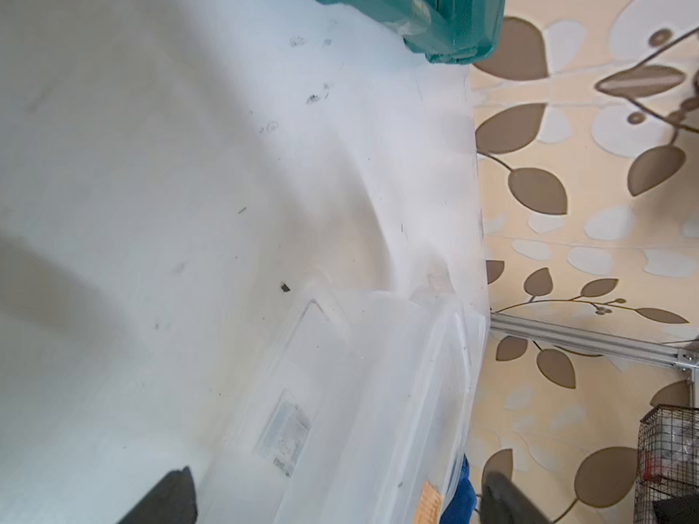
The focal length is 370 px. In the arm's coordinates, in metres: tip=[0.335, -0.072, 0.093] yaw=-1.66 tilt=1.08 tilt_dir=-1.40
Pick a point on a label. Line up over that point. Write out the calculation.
Label: at (281, 442)
Spot straight below the gripper: (151, 409)
Error right in the picture ≈ 0.070 m
Error up in the picture ≈ -0.057 m
Picture right, in the arm's axes = (cos(yaw), sin(yaw)) = (cos(-1.66), sin(-1.66)) = (-0.089, -0.996)
Picture up, in the arm's axes = (-sin(yaw), cos(yaw)) = (0.996, -0.089)
Move = error right · picture right + error up · picture up = 0.070 · (-0.089, -0.996) + (-0.057) · (0.996, -0.089) = (-0.063, -0.065) m
Target = tip + move = (0.335, -0.072) + (-0.063, -0.065) = (0.272, -0.137) m
Distance to move = √((-0.063)² + (-0.065)²) = 0.091 m
Lined up before moving (within 0.02 m)? 0.091 ≥ 0.02, so no
